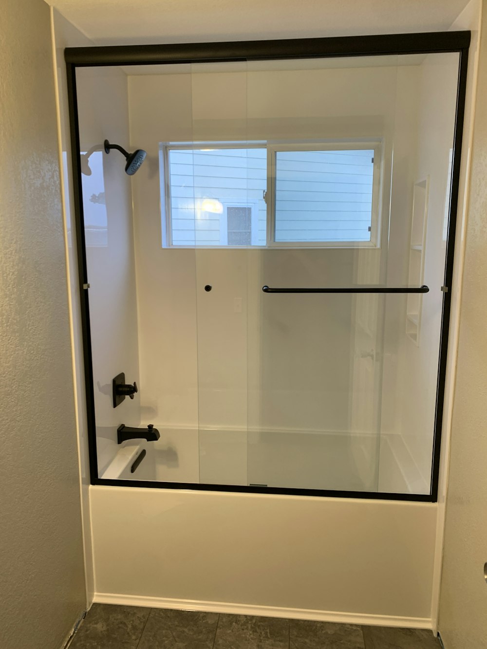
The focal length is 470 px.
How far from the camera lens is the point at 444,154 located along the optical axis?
5.88 feet

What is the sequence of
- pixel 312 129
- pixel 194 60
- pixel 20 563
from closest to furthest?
pixel 20 563 < pixel 194 60 < pixel 312 129

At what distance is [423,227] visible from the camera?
2.01 meters

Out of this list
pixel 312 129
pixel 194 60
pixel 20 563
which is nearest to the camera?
pixel 20 563

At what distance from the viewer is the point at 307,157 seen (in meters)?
2.18

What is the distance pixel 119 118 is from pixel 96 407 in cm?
145

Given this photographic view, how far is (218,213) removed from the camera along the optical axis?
2.28 metres

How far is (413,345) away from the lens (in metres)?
2.05

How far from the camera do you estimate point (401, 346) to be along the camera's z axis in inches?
83.2

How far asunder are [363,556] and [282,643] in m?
0.44

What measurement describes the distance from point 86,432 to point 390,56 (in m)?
1.92

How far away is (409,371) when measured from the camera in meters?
2.07

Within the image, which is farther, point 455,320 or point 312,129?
point 312,129

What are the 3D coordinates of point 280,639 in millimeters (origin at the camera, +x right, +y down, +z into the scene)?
(142, 1203, 1810)

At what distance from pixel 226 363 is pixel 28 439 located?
107 cm

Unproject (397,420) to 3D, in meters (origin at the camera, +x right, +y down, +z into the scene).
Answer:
(0.69, 0.43, 2.13)

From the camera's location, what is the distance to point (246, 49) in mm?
1751

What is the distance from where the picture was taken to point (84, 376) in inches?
75.0

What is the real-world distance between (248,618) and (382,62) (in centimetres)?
230

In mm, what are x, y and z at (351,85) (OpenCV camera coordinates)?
(462, -1017, 2016)

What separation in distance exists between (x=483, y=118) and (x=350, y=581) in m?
1.75

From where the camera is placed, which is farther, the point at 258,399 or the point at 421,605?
the point at 258,399

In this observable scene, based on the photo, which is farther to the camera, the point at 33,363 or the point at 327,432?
the point at 327,432
